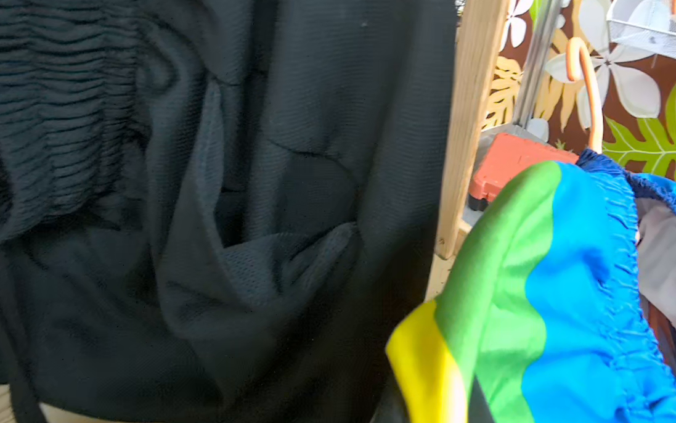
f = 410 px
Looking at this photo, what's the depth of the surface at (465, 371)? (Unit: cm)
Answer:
7.7 cm from the camera.
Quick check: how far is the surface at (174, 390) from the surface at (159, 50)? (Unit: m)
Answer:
It's about 0.191 m.
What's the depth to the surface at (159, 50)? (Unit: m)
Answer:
0.156 m, roughly.
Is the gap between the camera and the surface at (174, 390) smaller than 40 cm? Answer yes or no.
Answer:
Yes
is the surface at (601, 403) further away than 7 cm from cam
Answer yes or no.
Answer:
Yes
